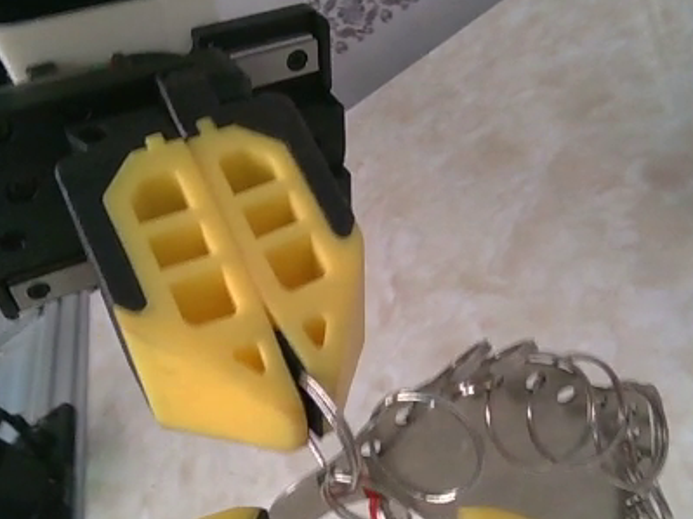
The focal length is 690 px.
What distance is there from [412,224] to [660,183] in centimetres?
19.1

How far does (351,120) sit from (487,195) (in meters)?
0.243

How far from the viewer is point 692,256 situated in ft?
1.315

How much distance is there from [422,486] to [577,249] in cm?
35.7

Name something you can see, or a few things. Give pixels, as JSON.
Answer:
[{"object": "keyring", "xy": [567, 415]}]

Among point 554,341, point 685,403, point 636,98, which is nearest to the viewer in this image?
point 685,403

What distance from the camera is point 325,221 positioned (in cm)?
13.8

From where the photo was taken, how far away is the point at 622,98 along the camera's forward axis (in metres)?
0.526

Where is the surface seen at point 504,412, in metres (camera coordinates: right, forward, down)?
(0.031, 0.131, 0.030)

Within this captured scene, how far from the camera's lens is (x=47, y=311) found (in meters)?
0.809

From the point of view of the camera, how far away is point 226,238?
132 millimetres

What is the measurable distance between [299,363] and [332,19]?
0.682 meters

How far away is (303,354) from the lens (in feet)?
0.405

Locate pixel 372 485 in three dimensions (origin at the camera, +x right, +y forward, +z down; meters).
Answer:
(0.005, 0.126, 0.042)

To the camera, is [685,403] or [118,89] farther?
[685,403]

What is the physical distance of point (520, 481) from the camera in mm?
130

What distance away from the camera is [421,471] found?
0.127 meters
